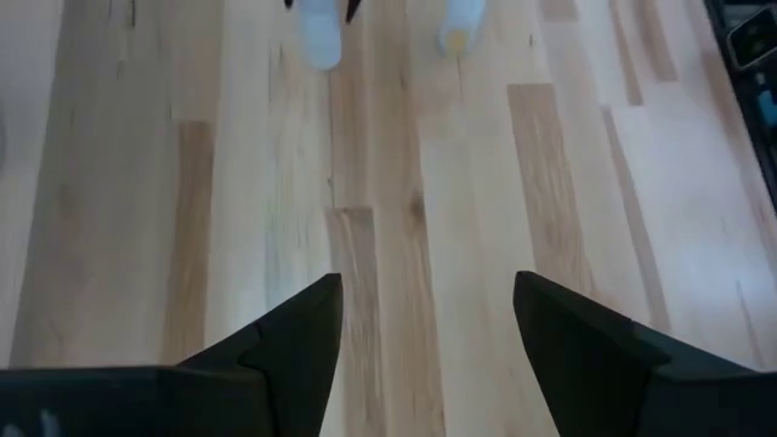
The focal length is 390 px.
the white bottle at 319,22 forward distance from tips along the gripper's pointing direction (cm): 24.3
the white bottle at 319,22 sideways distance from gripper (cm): 6.8 left
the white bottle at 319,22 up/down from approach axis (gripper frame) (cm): 9.8 up
